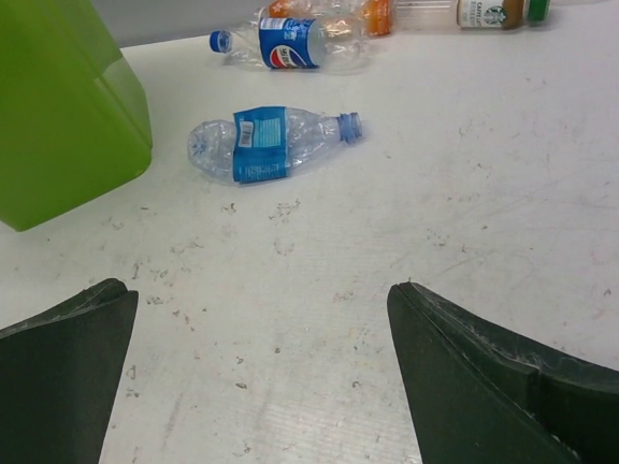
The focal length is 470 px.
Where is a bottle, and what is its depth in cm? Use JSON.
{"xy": [247, 150], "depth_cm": 54.5}
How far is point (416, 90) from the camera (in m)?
0.548
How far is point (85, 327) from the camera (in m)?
0.111
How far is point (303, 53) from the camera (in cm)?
60.6
